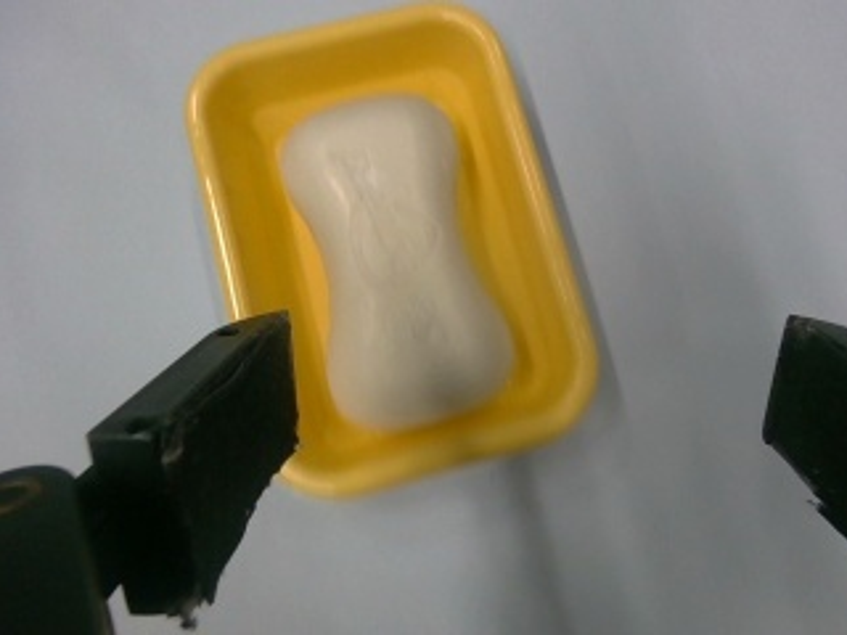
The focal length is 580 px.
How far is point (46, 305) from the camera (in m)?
0.186
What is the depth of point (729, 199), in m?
0.200
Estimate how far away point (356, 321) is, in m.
0.149
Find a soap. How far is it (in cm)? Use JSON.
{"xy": [395, 265], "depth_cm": 14.9}
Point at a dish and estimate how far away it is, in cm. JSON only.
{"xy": [549, 302], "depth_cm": 16.1}
